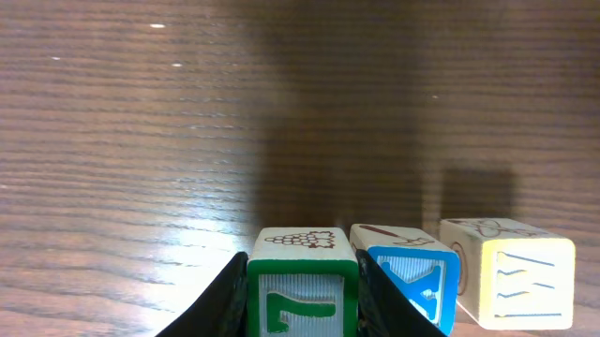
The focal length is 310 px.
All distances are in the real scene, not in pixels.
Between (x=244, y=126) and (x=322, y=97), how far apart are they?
0.112 ft

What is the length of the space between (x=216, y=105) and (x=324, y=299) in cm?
8.7

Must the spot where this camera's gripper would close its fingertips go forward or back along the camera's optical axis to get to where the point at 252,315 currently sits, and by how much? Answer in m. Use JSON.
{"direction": "back", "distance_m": 0.017}

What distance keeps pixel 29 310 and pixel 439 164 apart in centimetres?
18.5

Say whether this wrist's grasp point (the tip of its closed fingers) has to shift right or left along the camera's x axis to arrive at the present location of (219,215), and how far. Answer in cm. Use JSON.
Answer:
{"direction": "left", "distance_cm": 3.2}

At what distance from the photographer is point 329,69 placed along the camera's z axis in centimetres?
12.4

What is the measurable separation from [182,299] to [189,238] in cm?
2.7

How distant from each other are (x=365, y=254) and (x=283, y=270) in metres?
0.027

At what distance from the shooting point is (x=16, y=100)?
12.6 centimetres

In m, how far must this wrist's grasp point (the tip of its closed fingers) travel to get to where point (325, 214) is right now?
0.038

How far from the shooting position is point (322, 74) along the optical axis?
0.409ft

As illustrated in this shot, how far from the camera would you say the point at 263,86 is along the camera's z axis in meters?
0.125

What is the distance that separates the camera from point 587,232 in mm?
127

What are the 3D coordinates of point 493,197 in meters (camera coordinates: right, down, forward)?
(0.082, 0.013, 0.126)

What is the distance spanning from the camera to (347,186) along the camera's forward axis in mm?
127

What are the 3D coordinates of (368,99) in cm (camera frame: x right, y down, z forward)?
(2.9, -2.8, 12.5)

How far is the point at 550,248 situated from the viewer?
0.097 m

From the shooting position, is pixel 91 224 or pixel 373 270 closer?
pixel 373 270

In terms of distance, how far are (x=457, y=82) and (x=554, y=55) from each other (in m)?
0.041

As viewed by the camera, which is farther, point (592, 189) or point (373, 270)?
point (592, 189)

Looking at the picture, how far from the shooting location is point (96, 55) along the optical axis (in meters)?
0.125

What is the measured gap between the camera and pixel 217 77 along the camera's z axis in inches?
4.92

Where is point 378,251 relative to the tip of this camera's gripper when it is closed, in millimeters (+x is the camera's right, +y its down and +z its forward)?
(25, -9, 0)

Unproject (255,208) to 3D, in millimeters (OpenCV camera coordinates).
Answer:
(-17, 17, 127)
